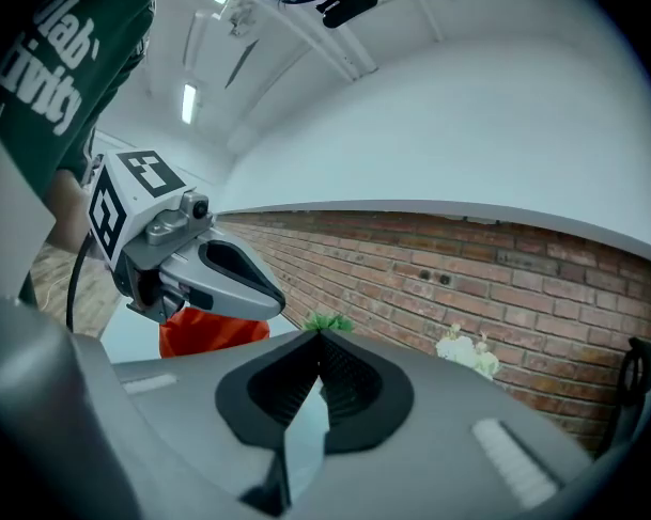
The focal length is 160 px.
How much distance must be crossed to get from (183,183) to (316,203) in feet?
2.600

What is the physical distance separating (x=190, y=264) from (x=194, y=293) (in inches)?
0.84

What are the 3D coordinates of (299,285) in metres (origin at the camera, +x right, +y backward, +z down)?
(-0.151, -0.942, 0.152)

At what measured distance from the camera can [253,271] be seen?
14.0 centimetres

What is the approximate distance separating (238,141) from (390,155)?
3687mm

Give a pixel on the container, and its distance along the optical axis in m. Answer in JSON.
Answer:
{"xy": [213, 332], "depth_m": 0.271}

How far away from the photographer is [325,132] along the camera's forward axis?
38.90 inches

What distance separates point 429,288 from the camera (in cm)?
51.7

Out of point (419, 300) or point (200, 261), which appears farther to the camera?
point (419, 300)

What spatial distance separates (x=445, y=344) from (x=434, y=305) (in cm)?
24.6

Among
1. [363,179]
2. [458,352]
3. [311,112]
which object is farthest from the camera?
[311,112]

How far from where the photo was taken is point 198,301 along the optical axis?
10.0cm

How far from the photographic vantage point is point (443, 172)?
17.24 inches

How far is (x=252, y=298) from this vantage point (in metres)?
0.118

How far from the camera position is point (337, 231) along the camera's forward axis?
0.864 metres

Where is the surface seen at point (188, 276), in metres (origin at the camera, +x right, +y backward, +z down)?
(-0.094, -0.092, 0.012)

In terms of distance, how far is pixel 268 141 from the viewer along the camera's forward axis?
6.368 feet
